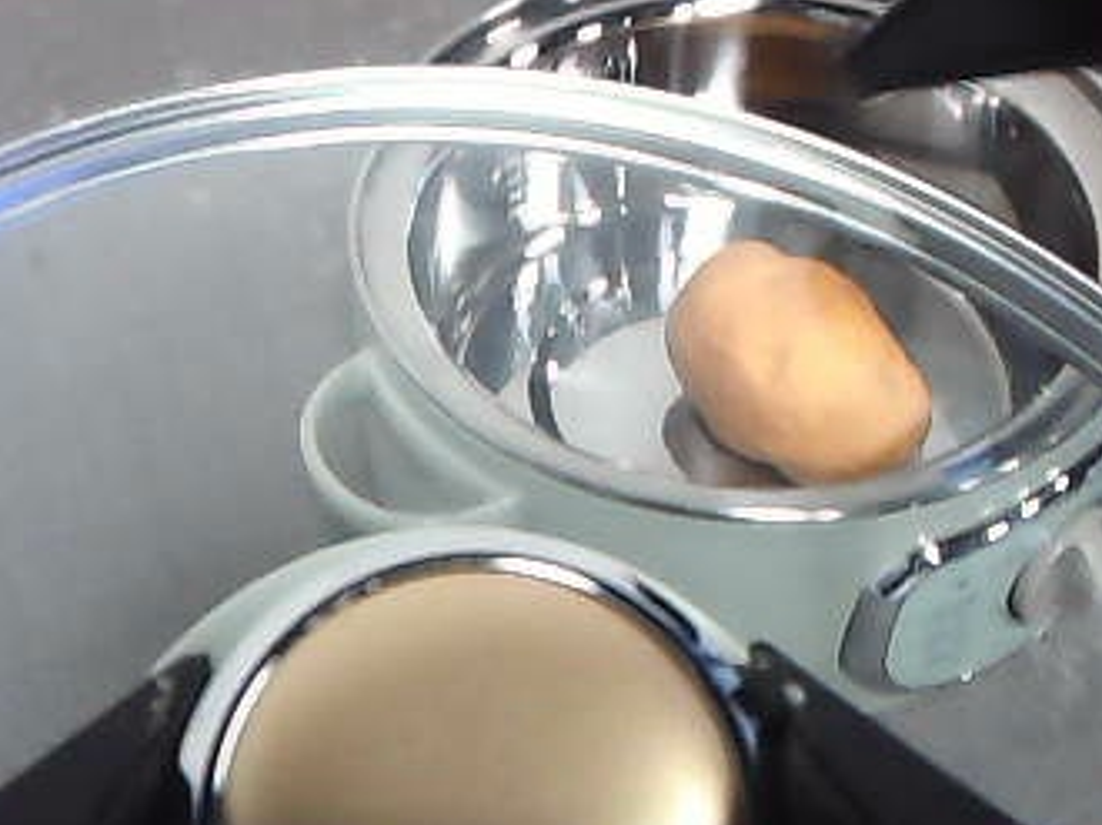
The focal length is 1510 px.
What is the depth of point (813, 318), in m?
0.434
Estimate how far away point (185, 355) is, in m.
0.479
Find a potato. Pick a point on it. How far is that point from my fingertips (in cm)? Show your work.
Where the fingertips would meet: pixel (474, 698), depth ≈ 13.3 cm
Potato: pixel (796, 372), depth ≈ 42.9 cm
Forward = object depth - fingertip depth = 42.9 - 13.3 = 29.6 cm
Right of the fingertips ≈ 9.1 cm
Down from the fingertips ≈ -3.3 cm
Total distance = √(forward² + right² + down²) = √(29.6² + 9.1² + (-3.3)²) = 31.1 cm
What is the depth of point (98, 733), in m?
0.112
